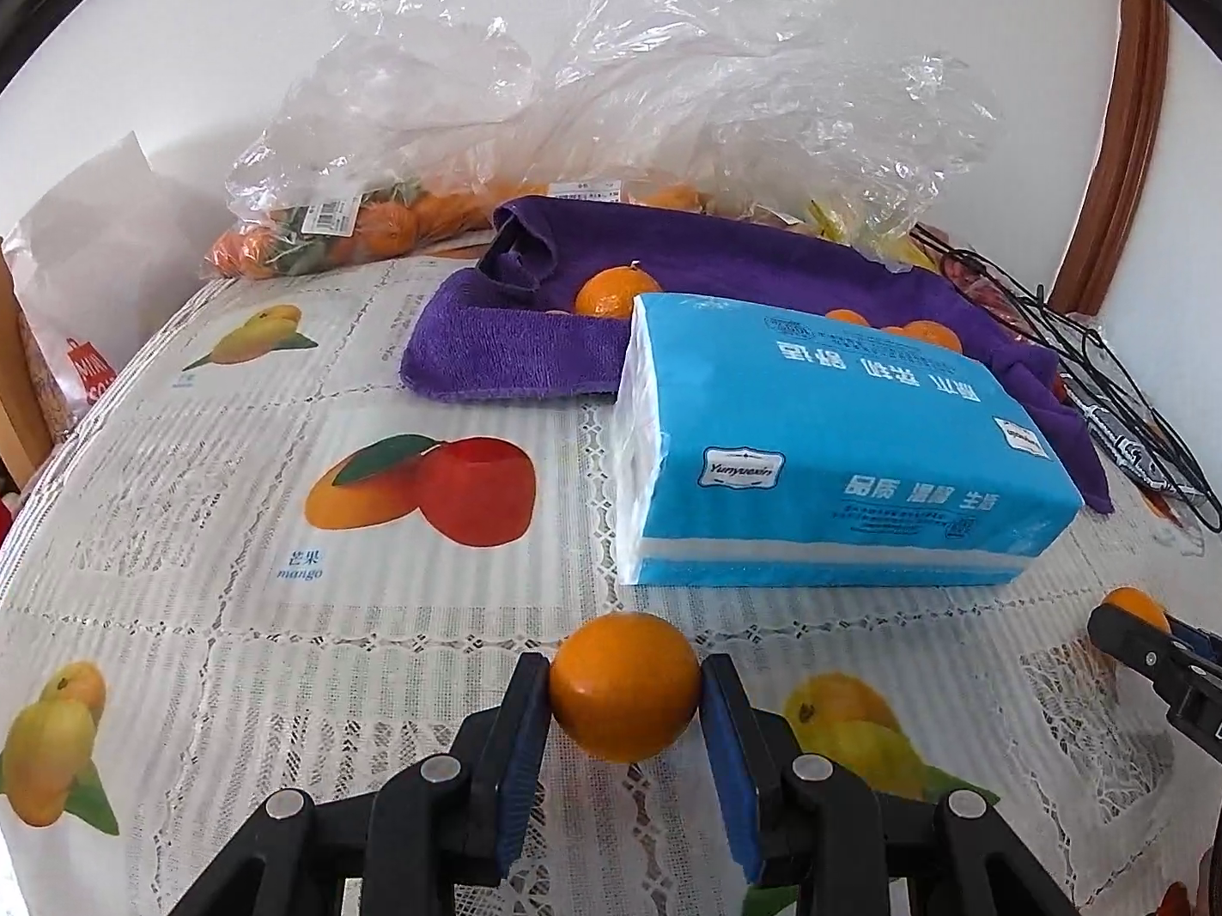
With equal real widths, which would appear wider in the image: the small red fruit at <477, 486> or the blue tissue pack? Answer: The blue tissue pack.
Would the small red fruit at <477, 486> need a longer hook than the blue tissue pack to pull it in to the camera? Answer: Yes.
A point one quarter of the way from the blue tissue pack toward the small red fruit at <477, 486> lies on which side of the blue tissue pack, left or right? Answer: Left.
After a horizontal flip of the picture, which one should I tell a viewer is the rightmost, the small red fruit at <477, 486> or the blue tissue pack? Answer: The small red fruit.
